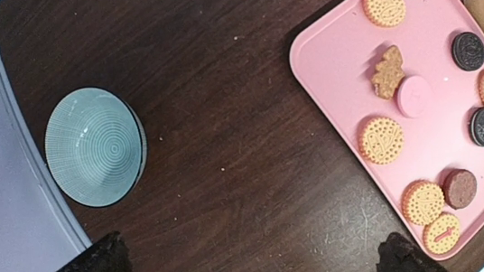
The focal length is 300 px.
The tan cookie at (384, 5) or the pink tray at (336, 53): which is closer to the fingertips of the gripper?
pink tray

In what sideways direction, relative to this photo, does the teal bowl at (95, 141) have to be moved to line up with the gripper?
right

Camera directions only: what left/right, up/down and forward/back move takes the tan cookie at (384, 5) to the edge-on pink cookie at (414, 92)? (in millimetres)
27 to the right, 93 down and 11 back

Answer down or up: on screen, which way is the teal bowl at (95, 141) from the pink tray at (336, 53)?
down

